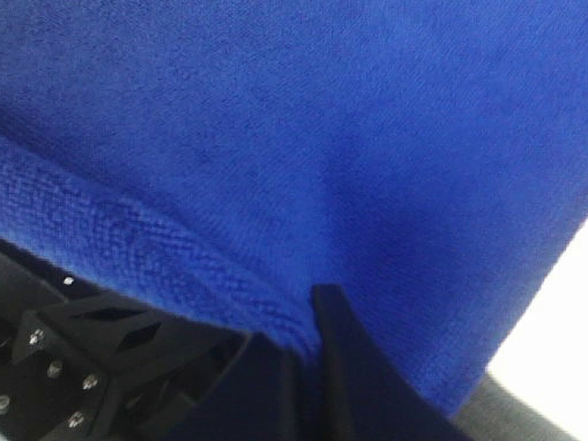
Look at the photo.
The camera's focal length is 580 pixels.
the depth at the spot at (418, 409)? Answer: In camera coordinates, the spot at (418, 409) has a depth of 77 mm.
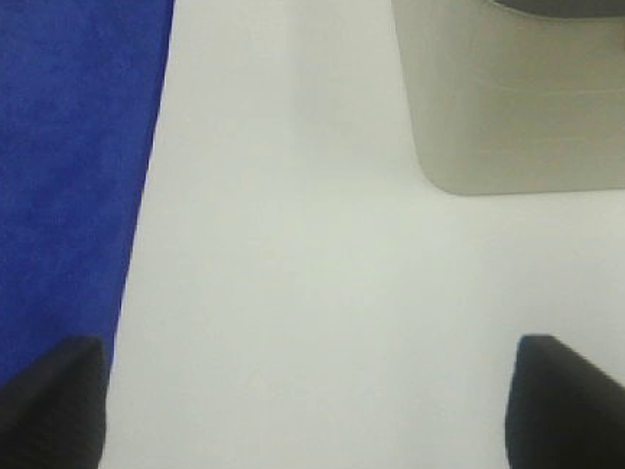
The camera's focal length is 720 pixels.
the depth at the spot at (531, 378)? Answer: In camera coordinates, the spot at (531, 378) has a depth of 111 mm.
